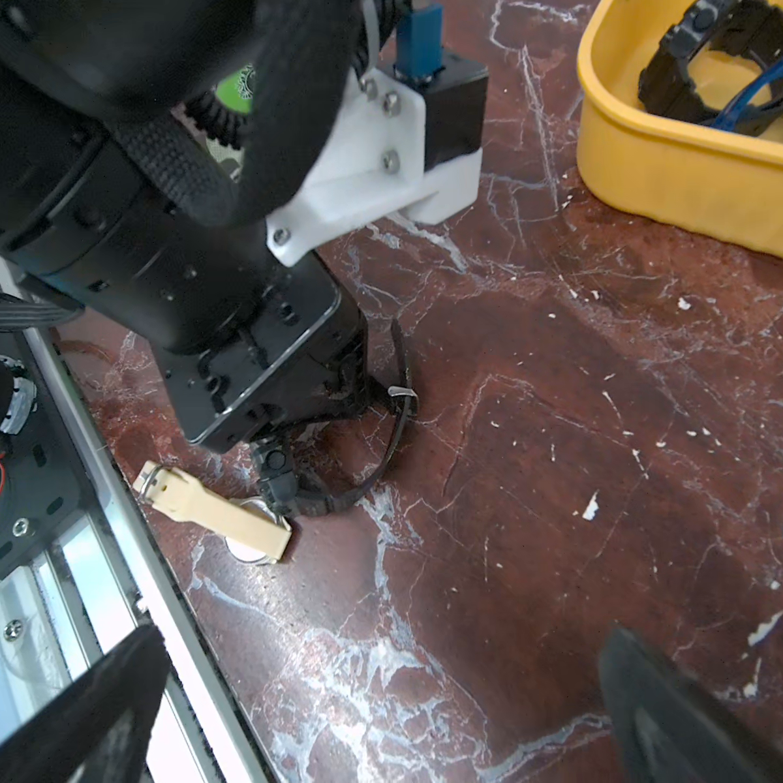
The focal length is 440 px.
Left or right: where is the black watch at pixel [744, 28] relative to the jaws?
Right

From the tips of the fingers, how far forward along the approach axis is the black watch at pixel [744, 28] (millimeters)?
245 mm

